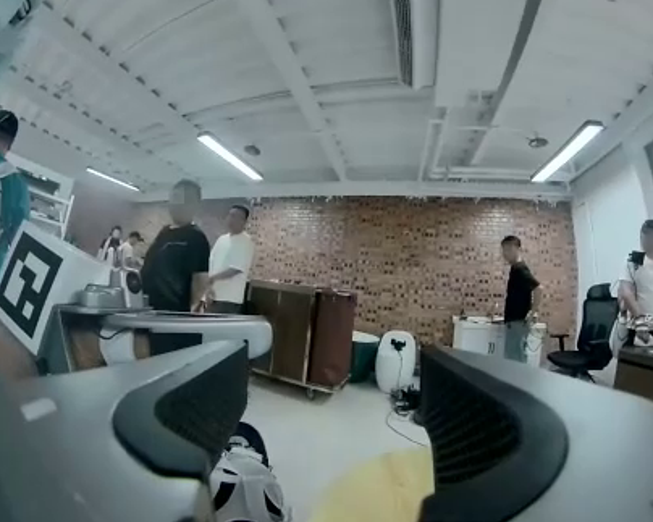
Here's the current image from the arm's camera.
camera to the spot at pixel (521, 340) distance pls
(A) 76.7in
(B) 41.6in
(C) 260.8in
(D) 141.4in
(A) 76.7in
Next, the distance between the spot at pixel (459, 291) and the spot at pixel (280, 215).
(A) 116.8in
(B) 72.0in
(A) 116.8in
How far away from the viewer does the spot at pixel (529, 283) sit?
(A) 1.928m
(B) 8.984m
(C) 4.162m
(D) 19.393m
(A) 1.928m
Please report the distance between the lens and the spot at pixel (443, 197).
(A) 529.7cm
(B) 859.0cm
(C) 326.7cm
(C) 326.7cm
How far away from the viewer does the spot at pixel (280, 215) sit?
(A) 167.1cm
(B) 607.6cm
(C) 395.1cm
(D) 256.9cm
(C) 395.1cm
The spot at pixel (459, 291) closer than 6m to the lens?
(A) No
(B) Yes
(B) Yes
